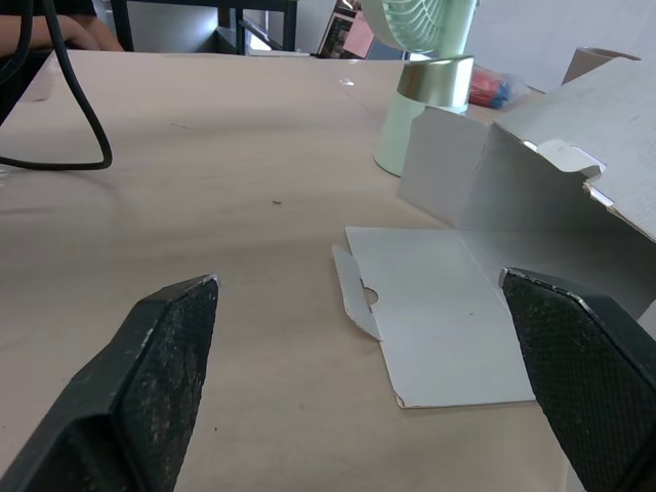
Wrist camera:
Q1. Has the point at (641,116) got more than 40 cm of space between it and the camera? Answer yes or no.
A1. No

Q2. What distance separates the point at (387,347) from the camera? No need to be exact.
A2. Roughly 21 cm from the viewpoint.

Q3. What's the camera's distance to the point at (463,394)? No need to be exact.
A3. Approximately 19 cm.

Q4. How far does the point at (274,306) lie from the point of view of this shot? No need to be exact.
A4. It's 22 cm away.

